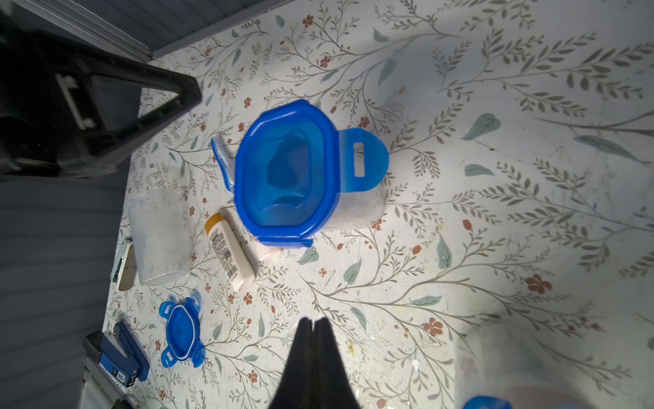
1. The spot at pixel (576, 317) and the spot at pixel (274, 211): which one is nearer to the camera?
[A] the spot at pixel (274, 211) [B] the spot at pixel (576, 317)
A
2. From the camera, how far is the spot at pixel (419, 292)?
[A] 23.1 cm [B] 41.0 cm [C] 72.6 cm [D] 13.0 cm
A
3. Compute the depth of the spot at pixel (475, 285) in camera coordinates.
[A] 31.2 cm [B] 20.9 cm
B
